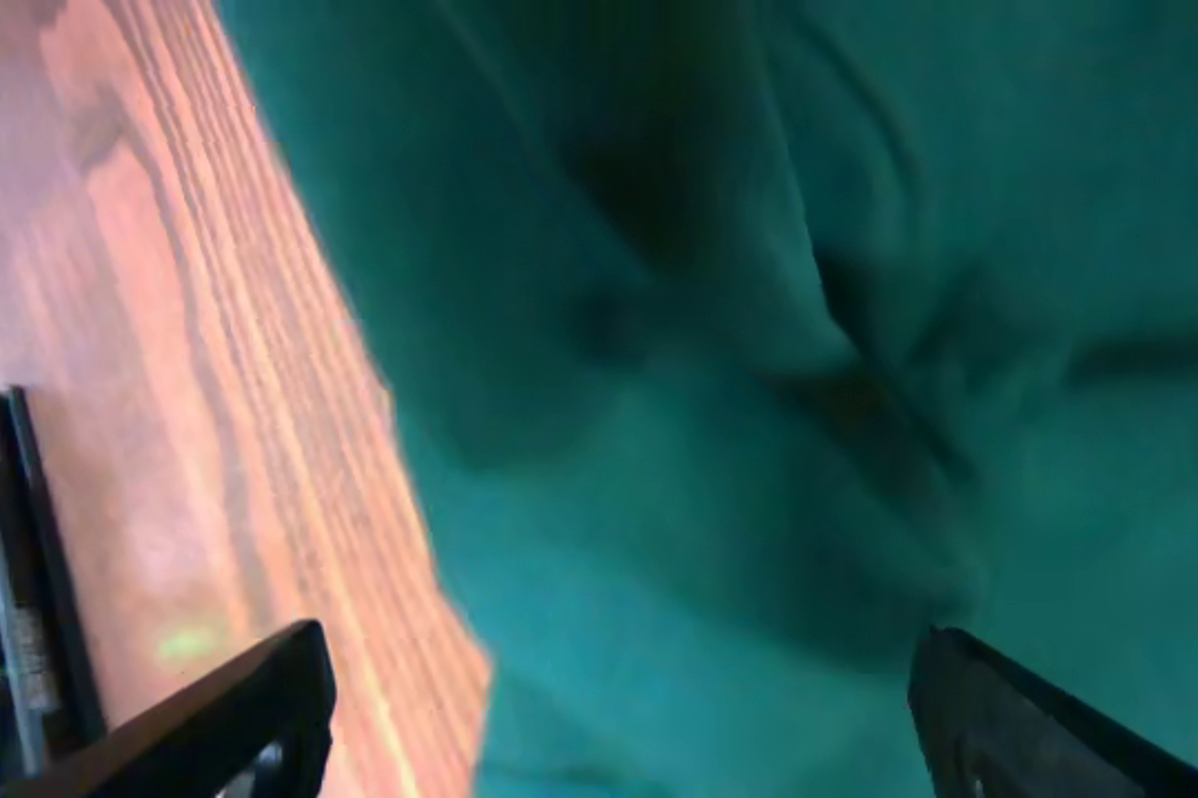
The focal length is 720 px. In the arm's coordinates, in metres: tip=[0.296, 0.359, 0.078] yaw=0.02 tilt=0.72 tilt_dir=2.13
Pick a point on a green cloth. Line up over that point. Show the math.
Green cloth: at (1061, 165)
Where the gripper would land: (776, 605)
Offset right in the picture ≈ 0.065 m
Offset up in the picture ≈ 0.097 m
Picture right, in the arm's axes = (cos(yaw), sin(yaw)) = (cos(0.02), sin(0.02)) = (1.000, 0.020)
Picture up, in the arm's axes = (-sin(yaw), cos(yaw)) = (-0.020, 1.000)
Move = offset right · picture right + offset up · picture up = 0.065 · (1.000, 0.020) + 0.097 · (-0.020, 1.000) = (0.063, 0.098) m
Goal = tip + move = (0.296, 0.359) + (0.063, 0.098) = (0.359, 0.457) m
Distance to move = √(0.063² + 0.098²) = 0.117 m
Already lined up (within 0.02 m)? 0.117 ≥ 0.02, so no
